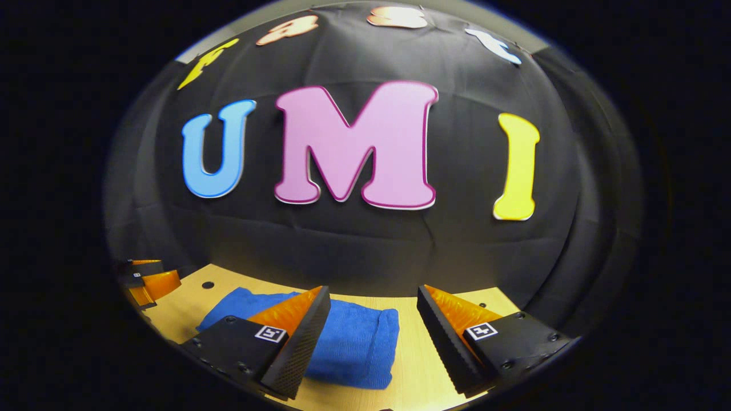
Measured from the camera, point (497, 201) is 35cm away.
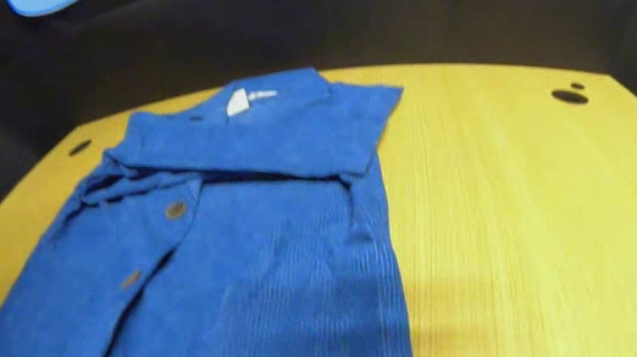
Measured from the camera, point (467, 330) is 20cm away.
